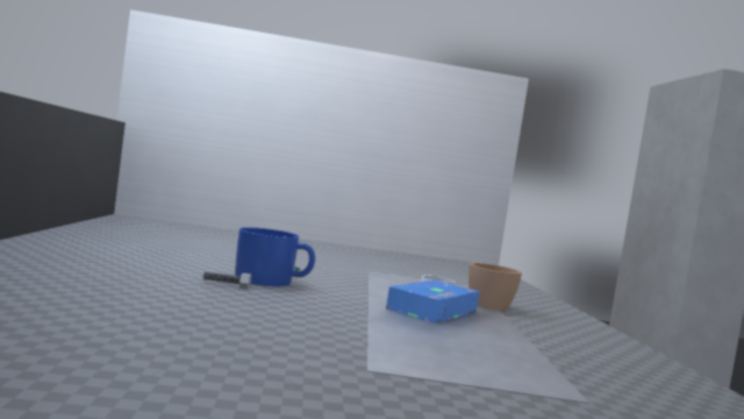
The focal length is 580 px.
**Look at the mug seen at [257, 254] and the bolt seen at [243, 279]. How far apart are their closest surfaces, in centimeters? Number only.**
1.9

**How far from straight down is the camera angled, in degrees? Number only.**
87

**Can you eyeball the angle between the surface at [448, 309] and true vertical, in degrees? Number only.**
0

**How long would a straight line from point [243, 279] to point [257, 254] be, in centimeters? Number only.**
4.9

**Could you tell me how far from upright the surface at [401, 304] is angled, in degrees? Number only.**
0

